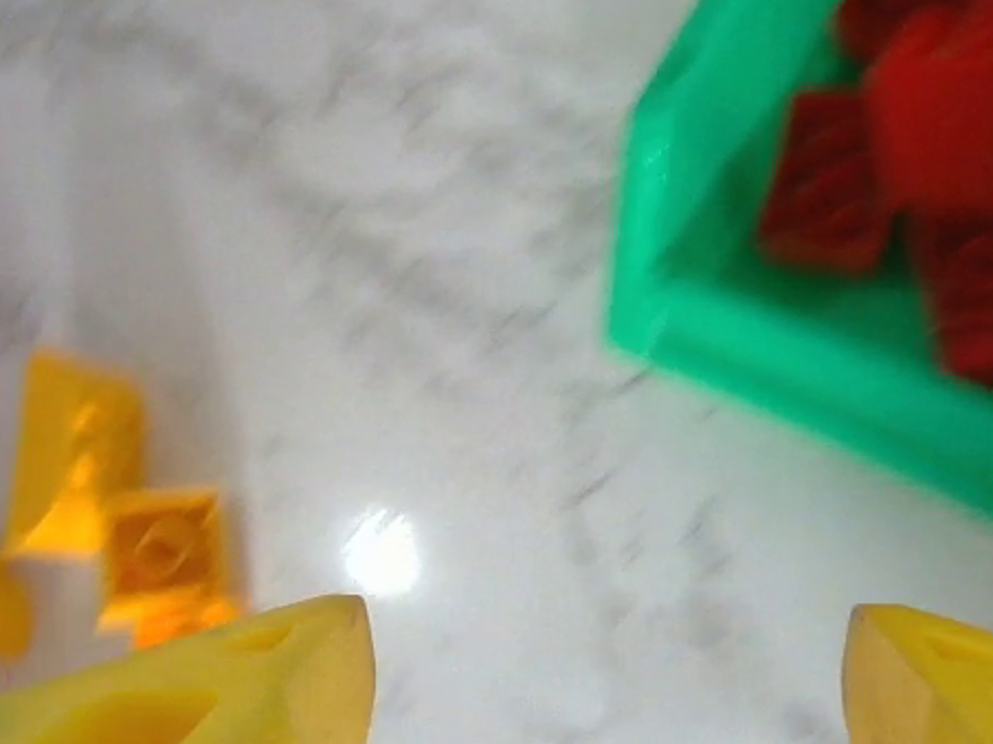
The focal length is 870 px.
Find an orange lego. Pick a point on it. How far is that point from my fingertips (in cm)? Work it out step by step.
Where the fingertips would meet: pixel (609, 645), depth ≈ 9.3 cm
Orange lego: pixel (84, 415), depth ≈ 26.7 cm
Forward = object depth - fingertip depth = 26.7 - 9.3 = 17.4 cm
Right of the fingertips ≈ -16.2 cm
Down from the fingertips ≈ -0.4 cm
Total distance = sqrt(forward^2 + right^2 + down^2) = sqrt(17.4^2 + (-16.2)^2 + (-0.4)^2) = 23.8 cm
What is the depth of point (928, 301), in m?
0.216
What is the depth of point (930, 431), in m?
0.191
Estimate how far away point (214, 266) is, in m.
0.310
